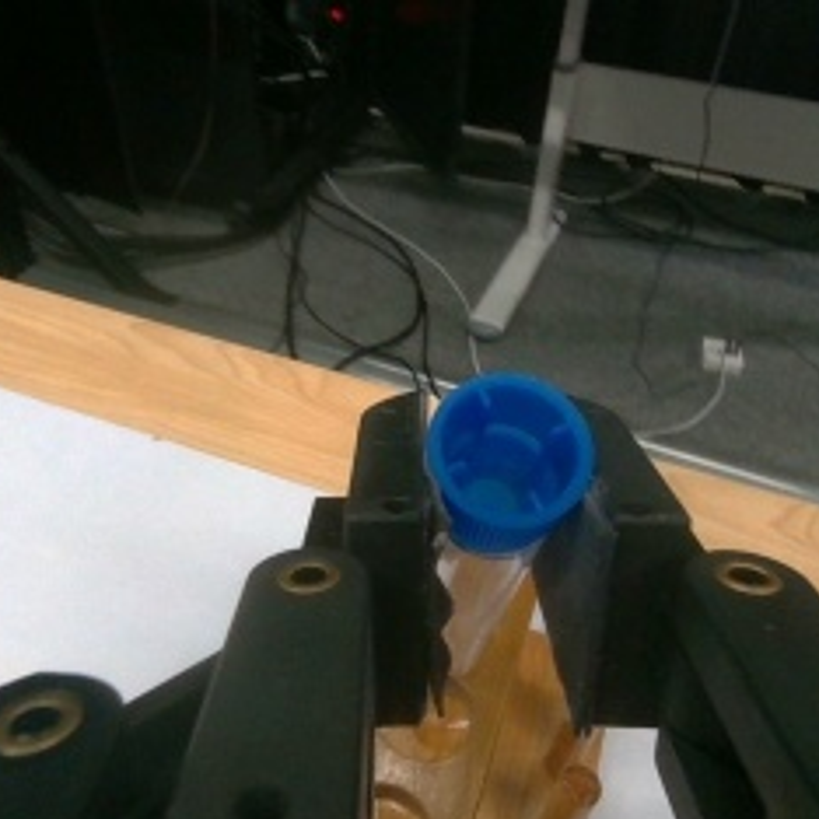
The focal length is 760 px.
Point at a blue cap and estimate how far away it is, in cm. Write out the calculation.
Position in the image: (509, 449)
Endpoints: (483, 376), (540, 538)
Size in pixels = √((540 − 483)² + (538 − 376)²) = 172 px
Real size ≈ 1.9 cm
Depth = focal length × real size ÷ size in pixels = 760 × 1.9 ÷ 172 = 8.4 cm
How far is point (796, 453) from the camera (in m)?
1.262
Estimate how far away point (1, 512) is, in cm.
32.0
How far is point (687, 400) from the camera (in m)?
1.343
